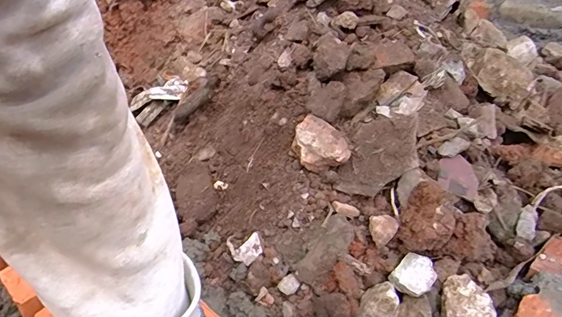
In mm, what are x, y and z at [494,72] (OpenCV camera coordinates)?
(366, -147, 697)

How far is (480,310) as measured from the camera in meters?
0.43

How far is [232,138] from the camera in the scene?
66.5 cm

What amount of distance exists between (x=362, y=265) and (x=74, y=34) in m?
0.40

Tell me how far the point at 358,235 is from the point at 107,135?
0.38 m

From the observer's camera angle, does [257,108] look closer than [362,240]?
No

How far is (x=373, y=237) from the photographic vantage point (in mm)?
501

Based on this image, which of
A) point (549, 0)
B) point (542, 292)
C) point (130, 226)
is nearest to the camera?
point (130, 226)

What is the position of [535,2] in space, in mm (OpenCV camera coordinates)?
(850, -520, 1358)

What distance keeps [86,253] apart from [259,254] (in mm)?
321

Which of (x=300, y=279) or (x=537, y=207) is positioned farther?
(x=537, y=207)

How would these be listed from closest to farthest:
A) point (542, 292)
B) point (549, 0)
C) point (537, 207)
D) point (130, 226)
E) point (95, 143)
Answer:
point (95, 143) < point (130, 226) < point (542, 292) < point (537, 207) < point (549, 0)

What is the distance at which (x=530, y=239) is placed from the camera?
0.52 meters

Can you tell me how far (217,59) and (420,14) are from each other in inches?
14.82

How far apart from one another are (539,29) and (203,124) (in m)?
1.17

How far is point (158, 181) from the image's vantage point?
0.861 ft

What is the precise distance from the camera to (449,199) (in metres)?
0.49

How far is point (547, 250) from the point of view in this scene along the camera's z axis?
0.49 meters

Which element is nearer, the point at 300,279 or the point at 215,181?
the point at 300,279

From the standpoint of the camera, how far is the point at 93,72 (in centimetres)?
19.5

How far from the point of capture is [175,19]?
0.85 metres

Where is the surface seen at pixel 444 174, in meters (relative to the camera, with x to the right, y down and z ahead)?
(0.218, 0.021, 0.542)

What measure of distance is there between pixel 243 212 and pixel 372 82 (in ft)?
0.86
